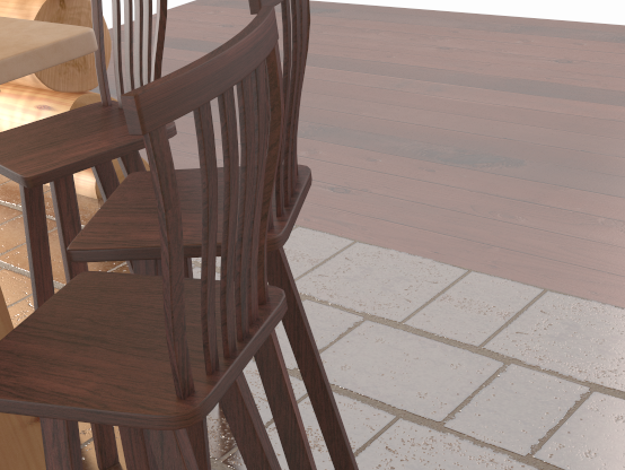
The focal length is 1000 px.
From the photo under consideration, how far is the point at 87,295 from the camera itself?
1.76 m

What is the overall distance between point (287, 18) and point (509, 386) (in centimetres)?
144

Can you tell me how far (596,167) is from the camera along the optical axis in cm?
414

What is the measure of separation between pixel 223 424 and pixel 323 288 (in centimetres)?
80

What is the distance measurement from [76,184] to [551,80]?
247 cm

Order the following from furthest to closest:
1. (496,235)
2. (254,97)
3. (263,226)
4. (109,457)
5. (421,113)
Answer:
(421,113) → (496,235) → (109,457) → (263,226) → (254,97)

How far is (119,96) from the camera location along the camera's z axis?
2.74 metres

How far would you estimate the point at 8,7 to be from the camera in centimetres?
427

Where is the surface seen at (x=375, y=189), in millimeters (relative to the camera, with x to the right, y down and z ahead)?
(265, -192, 4233)

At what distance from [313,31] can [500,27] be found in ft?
4.16

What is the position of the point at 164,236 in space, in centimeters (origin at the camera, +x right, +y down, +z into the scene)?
(-18, 0, 126)

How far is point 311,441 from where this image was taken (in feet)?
8.87

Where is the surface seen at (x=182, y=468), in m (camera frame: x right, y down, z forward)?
(-0.20, 0.36, 1.54)

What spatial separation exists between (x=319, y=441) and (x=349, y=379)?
301 millimetres

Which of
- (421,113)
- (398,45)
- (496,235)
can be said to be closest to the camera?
(496,235)

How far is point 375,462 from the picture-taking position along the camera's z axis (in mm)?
2581

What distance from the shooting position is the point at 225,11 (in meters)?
7.64

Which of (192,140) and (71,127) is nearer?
(71,127)

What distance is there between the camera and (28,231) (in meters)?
2.69

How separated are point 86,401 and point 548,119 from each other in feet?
12.0

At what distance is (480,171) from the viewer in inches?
168

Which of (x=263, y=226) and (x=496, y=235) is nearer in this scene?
(x=263, y=226)

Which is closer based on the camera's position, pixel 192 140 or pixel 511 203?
pixel 511 203
